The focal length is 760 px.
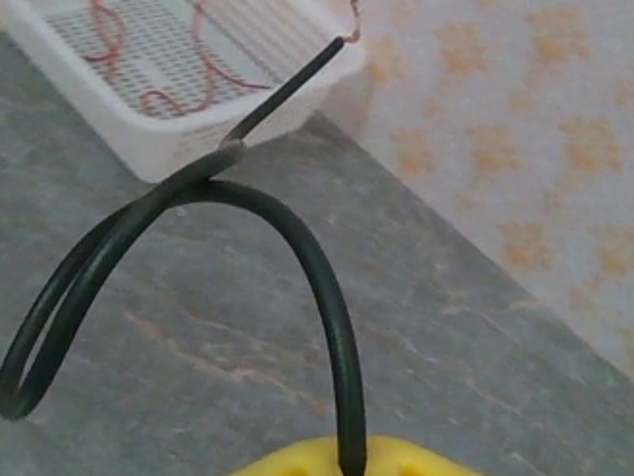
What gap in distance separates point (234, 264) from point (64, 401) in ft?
0.577

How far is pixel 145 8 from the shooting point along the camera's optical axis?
0.845 metres

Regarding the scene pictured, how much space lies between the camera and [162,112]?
73.5cm

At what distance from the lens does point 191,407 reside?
21.34 inches

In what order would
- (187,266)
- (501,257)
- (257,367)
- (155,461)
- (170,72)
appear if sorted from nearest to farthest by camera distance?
(155,461) < (257,367) < (187,266) < (501,257) < (170,72)

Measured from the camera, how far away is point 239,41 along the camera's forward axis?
2.697ft

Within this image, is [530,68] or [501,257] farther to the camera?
[501,257]

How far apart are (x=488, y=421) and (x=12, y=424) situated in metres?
0.344

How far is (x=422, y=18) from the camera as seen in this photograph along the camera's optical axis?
2.203 feet

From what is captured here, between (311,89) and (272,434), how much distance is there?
296 mm

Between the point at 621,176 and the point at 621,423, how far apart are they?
20.7cm

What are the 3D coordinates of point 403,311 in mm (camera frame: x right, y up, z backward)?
(75, -62, -650)

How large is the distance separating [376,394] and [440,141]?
0.842 ft

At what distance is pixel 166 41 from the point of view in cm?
81.1

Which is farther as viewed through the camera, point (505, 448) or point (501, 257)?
point (501, 257)

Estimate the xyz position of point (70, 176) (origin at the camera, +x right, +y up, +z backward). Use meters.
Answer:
(-0.211, 0.054, -0.658)

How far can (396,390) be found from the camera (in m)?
0.592

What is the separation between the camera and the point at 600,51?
565 millimetres

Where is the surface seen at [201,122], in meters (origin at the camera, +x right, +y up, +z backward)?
(-0.089, 0.090, -0.588)

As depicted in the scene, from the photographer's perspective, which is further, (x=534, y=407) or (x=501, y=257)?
(x=501, y=257)

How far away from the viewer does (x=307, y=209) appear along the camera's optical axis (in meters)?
0.703

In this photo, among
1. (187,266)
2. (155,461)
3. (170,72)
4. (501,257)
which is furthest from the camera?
(170,72)

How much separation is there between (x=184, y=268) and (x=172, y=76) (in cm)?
24.9
